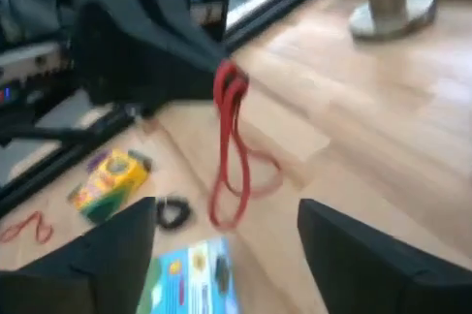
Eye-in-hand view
Operator: Quick one: lateral offset from the jaws to the box seen at (189, 300)?
Options: right by 2.1 cm | left by 2.1 cm
Robot: left by 2.1 cm
Operator: Find the distance between the box seen at (189, 300) and the camera.
Options: 24.1 cm | 15.5 cm
Robot: 24.1 cm
Operator: up or down in the cam view to aim at the box seen at (189, 300)
Options: up | down
Robot: down
